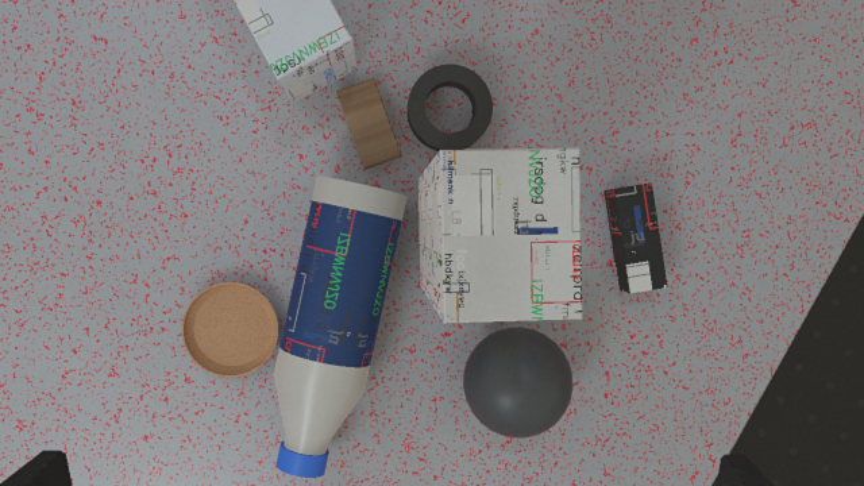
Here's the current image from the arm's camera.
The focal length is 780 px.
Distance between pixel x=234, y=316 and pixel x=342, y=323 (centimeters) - 9 centimetres
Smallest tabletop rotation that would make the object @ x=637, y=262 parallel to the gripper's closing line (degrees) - 81 deg
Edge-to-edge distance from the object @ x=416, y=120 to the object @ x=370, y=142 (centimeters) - 1 centimetre
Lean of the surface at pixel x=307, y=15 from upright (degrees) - 90 deg
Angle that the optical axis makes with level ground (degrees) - 86 deg
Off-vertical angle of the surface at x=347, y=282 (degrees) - 80 deg
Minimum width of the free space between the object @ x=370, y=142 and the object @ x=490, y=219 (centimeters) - 2 centimetres
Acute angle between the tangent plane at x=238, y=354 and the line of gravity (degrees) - 90 deg
